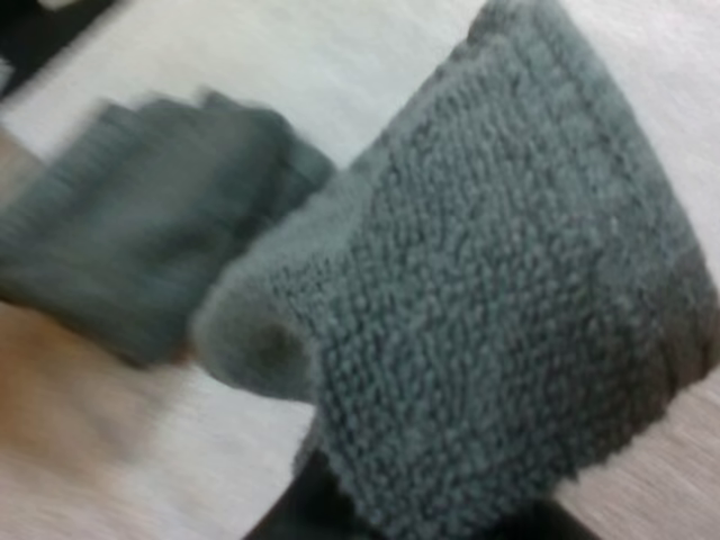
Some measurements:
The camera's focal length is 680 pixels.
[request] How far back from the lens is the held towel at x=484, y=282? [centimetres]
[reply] 9.4 centimetres
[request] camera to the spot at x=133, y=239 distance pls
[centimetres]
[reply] 34.4 centimetres
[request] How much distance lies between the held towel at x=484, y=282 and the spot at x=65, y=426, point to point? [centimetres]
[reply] 33.7 centimetres
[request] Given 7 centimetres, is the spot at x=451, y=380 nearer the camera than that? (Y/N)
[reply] N
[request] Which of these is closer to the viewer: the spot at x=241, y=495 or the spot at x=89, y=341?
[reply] The spot at x=241, y=495
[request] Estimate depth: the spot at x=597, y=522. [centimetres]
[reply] 28.8 centimetres
